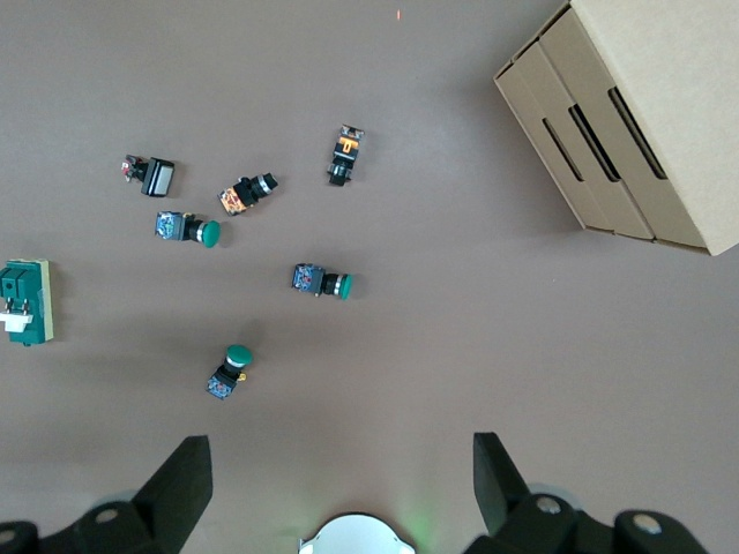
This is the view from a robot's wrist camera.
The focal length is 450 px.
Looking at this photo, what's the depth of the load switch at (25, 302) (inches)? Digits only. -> 24.4
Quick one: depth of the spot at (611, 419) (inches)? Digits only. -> 26.6
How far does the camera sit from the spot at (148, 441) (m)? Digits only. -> 0.700
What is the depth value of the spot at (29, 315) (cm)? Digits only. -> 62.4
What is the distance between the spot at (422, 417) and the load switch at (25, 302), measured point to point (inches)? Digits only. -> 23.3
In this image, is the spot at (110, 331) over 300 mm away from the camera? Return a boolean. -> True
